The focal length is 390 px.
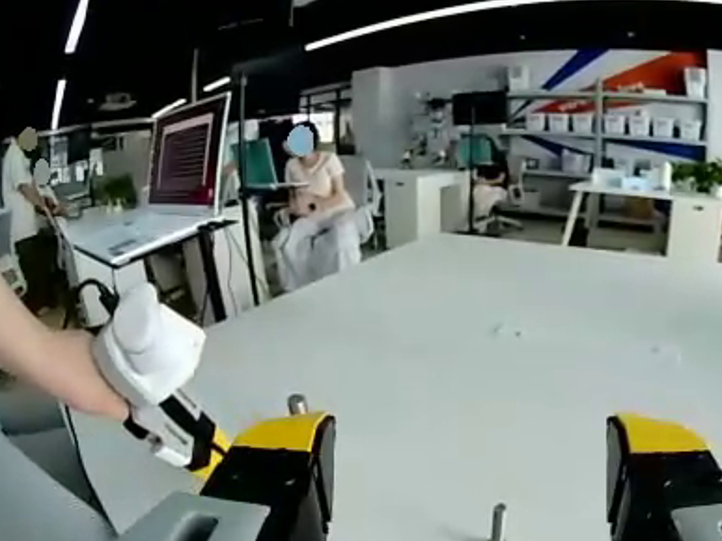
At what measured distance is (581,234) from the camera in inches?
154.80

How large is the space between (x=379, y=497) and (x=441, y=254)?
82.2 cm

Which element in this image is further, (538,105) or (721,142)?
(538,105)

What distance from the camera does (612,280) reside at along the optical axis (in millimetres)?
751

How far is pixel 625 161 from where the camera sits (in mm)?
4716

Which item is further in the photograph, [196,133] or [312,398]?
[196,133]

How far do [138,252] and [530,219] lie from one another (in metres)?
5.532

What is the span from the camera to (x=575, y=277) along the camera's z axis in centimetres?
80.3

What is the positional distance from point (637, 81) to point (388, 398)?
6.207 m

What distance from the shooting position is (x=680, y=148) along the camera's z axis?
4163mm

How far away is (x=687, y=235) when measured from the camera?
243.5 centimetres

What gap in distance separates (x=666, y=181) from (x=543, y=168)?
266.7cm

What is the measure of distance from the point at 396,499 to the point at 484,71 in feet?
21.244

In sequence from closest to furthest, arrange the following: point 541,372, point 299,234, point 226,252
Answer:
point 541,372 < point 226,252 < point 299,234

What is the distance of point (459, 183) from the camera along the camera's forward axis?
14.858 feet

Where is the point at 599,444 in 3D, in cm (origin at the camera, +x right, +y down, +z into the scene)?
(22.9, 18.4, 32.0)

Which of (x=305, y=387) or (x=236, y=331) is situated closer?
(x=305, y=387)

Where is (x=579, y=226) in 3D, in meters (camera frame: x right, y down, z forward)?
(2.500, -0.503, 4.063)

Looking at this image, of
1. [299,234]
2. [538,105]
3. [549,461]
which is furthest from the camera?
[538,105]

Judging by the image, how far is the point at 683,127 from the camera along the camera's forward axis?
404.6 cm

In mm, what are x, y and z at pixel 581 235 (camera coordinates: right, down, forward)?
(2427, -378, 3908)

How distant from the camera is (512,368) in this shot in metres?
0.492

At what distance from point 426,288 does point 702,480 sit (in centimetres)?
77.7
